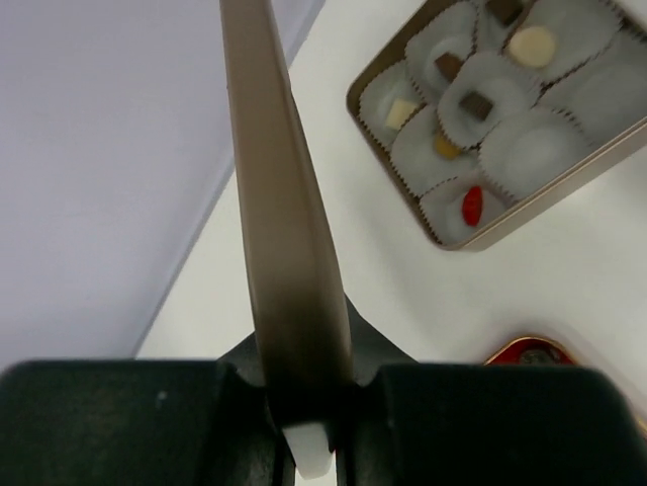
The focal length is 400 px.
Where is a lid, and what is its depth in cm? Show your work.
Pixel: (288, 233)
Endpoints: (240, 206), (319, 195)
Size in the image = √((319 - 240)² + (206 - 195)²) = 80 px
Real size ≈ 1.4 cm
Depth = focal length × real size / size in the image = 400 × 1.4 / 80 = 7.0 cm
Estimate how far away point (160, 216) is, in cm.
58.2
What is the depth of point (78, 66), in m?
0.392
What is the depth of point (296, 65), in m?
0.491
